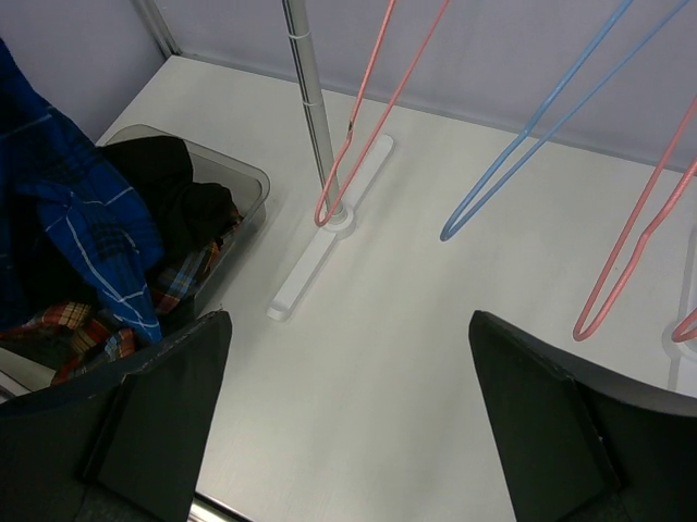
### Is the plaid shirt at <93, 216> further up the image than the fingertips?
Yes.

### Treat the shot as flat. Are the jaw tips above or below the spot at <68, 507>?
The jaw tips appear above the spot at <68, 507> in the shot.

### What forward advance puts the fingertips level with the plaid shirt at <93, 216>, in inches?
9.3 inches or so.

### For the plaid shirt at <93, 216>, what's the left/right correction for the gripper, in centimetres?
It's 26.4 centimetres left.

